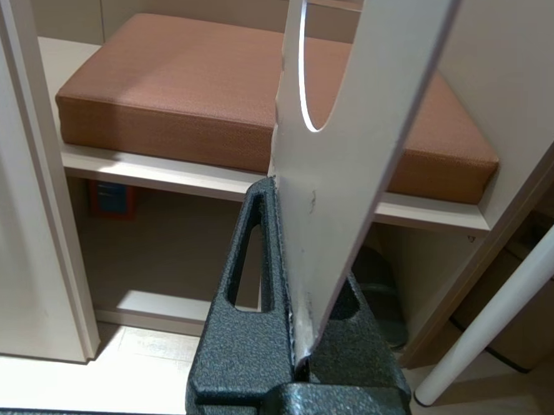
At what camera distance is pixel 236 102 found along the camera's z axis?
2.068ft

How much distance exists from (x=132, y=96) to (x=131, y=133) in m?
0.057

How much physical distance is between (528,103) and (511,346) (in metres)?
0.599

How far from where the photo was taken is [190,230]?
3.301ft

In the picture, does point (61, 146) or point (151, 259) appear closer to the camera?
point (61, 146)

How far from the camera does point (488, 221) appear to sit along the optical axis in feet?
2.157

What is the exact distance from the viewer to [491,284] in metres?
0.879

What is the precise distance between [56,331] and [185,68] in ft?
1.734

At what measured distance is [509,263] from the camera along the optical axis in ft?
2.761

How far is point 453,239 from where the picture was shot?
74.5 centimetres

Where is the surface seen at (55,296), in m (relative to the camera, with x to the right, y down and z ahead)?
(-0.368, 0.148, 0.636)

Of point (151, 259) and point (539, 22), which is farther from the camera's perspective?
point (151, 259)

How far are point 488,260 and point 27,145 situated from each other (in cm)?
70.2

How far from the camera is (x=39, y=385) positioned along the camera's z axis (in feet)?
2.400

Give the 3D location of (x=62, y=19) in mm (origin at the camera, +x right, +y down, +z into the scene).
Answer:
(-514, -451, 922)

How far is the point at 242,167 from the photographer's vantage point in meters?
0.648

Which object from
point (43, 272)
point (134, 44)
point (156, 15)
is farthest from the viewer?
point (156, 15)

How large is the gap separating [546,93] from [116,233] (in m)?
0.878

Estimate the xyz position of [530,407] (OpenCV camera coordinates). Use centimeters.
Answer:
(55.0, 43.7, 92.4)

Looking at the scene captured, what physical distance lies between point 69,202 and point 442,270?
651 millimetres

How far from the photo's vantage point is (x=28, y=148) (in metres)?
0.460

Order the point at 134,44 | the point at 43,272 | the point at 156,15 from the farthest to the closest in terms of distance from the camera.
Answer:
the point at 156,15
the point at 134,44
the point at 43,272

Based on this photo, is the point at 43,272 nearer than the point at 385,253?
Yes
